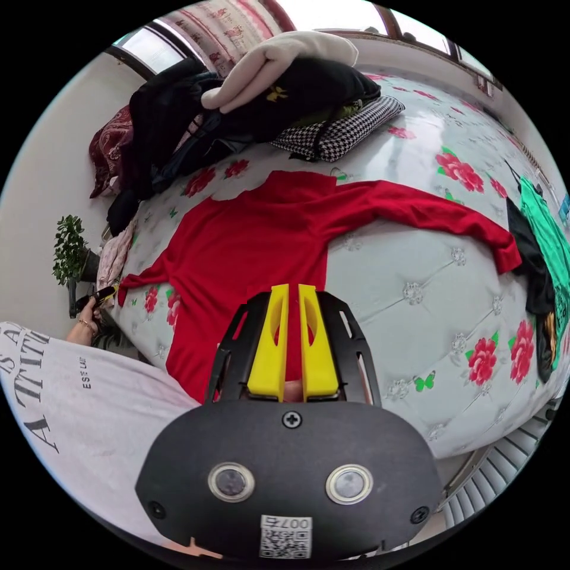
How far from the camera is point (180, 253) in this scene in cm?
34.1

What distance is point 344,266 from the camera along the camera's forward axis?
0.23 meters

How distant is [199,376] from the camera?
26.4 cm

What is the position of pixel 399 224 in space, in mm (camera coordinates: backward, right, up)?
(-214, 180, 104)

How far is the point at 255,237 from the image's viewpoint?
0.949ft

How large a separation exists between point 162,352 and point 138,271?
33.7 cm

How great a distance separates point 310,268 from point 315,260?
14 mm

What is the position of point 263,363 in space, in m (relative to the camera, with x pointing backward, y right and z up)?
(-0.069, -0.009, -0.032)

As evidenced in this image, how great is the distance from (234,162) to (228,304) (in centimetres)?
41.9

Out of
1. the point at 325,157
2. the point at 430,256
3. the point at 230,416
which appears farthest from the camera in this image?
the point at 325,157

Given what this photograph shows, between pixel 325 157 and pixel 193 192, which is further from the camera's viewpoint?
pixel 193 192

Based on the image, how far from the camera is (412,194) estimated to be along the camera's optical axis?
20.7 centimetres

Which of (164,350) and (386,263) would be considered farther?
(164,350)

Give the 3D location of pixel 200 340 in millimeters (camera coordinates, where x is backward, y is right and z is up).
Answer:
(-280, -158, -93)

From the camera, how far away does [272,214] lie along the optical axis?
0.29 m

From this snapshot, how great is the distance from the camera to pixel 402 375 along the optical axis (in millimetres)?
173

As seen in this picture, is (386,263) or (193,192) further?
(193,192)

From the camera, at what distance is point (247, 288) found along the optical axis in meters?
0.27

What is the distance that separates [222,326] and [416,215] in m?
0.37

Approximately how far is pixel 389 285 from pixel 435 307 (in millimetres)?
78

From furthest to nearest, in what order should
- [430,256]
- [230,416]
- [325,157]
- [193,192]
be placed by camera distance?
[193,192]
[325,157]
[430,256]
[230,416]

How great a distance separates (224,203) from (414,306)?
41.3cm

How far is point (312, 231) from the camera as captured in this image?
249mm
